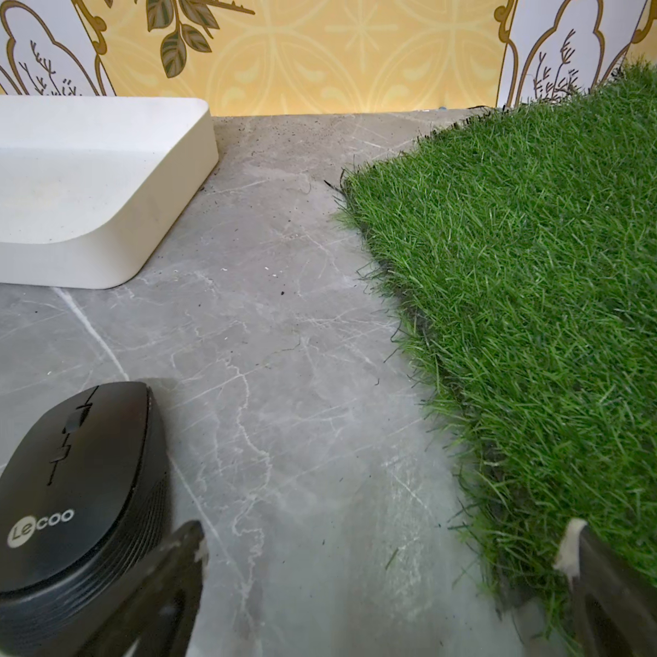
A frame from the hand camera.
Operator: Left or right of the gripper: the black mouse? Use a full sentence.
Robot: In this image, the black mouse sits on the gripper's left.
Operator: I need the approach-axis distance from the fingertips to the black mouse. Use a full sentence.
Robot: For the fingertips to be even with the black mouse, the arm must advance 27 millimeters.
